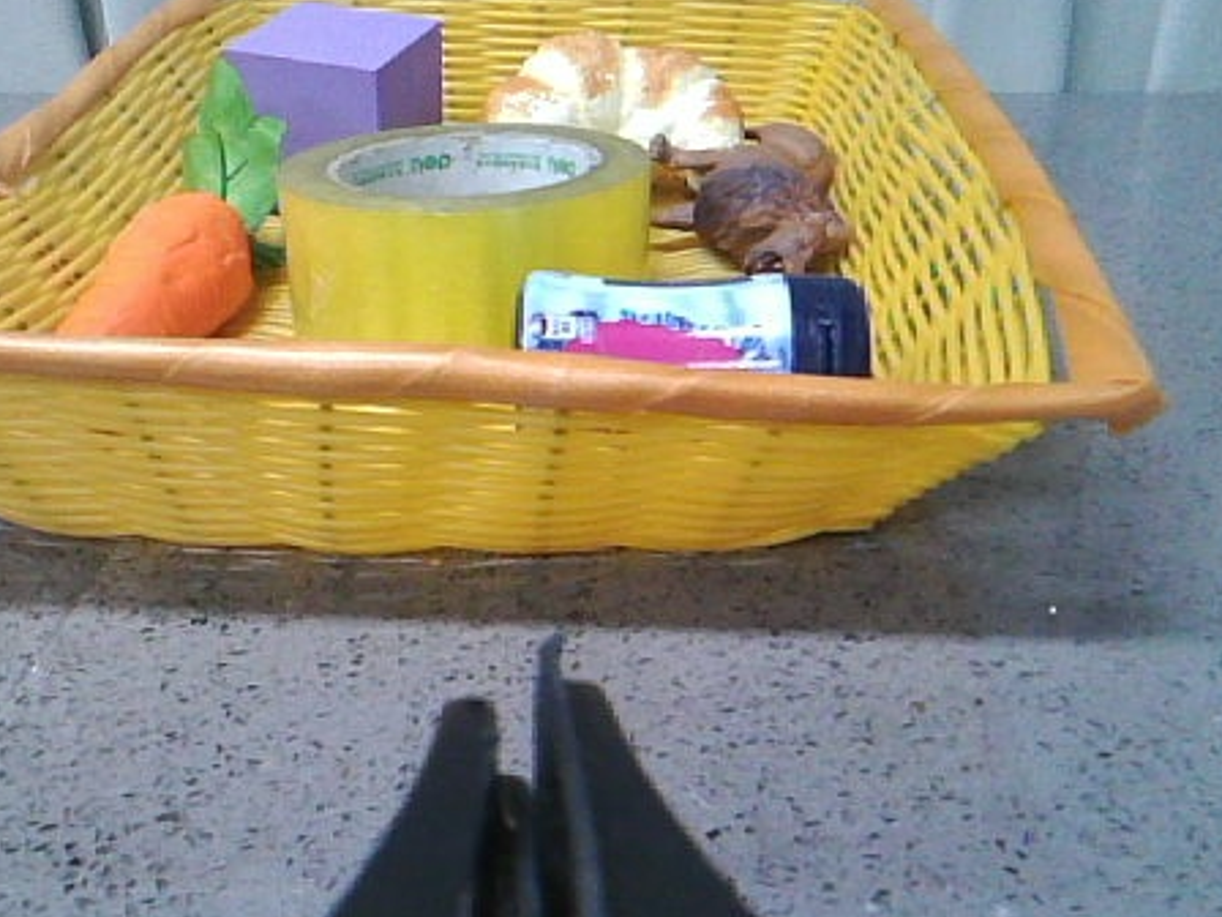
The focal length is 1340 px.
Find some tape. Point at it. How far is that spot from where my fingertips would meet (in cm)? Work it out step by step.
Where the fingertips would meet: pixel (536, 798), depth ≈ 11.7 cm
Tape: pixel (462, 227), depth ≈ 35.2 cm
Forward = object depth − fingertip depth = 35.2 − 11.7 = 23.5 cm
Right of the fingertips ≈ -1.3 cm
Down from the fingertips ≈ -8.5 cm
Distance = √(forward² + right² + down²) = √(23.5² + (-1.3)² + (-8.5)²) = 25.0 cm
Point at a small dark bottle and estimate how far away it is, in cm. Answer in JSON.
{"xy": [694, 317], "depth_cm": 30.0}
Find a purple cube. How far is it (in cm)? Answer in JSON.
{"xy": [336, 75], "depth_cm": 46.6}
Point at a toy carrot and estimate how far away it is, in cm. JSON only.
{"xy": [165, 268], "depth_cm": 37.9}
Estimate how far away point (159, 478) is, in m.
0.278
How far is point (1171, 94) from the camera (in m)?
0.715
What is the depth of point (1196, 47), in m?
0.704
